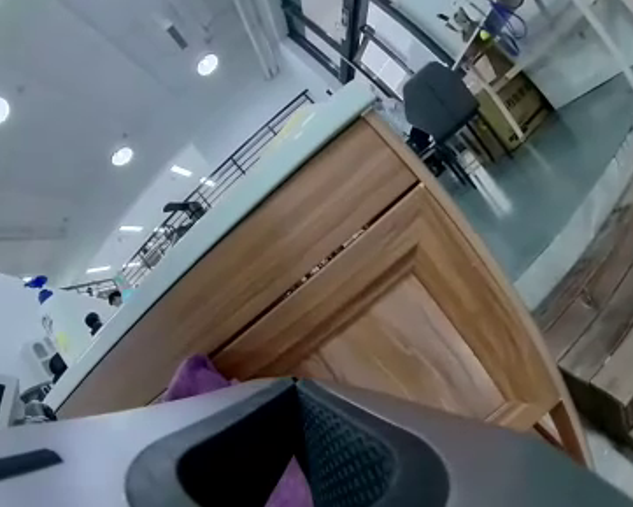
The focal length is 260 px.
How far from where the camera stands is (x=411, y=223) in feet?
0.680

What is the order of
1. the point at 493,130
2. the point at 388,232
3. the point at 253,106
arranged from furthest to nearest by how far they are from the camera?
1. the point at 253,106
2. the point at 493,130
3. the point at 388,232

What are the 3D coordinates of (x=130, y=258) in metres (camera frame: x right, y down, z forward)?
(-4.552, 0.133, 5.636)

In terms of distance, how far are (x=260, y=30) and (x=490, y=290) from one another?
21.066 feet

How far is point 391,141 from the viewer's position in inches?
8.08

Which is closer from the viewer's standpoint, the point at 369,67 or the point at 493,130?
the point at 493,130

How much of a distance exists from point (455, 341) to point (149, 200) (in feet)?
22.745

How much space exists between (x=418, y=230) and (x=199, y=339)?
0.215m

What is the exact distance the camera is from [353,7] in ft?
9.391

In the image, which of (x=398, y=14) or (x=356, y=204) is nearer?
(x=356, y=204)

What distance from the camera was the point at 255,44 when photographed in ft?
15.294

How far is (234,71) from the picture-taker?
16.967 ft

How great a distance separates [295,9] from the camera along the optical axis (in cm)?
397.7

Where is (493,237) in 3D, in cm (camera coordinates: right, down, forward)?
(67.0, -5.9, 90.6)

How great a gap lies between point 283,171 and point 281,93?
6.376 meters

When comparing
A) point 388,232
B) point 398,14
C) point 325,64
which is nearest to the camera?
point 388,232

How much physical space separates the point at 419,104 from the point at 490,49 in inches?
35.76

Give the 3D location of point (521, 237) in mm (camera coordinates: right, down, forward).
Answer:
(654, -49, 733)

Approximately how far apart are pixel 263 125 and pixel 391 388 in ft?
20.701

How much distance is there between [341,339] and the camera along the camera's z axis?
0.224 metres

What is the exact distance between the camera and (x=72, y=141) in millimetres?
3578

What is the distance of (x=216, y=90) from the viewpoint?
5.244 metres
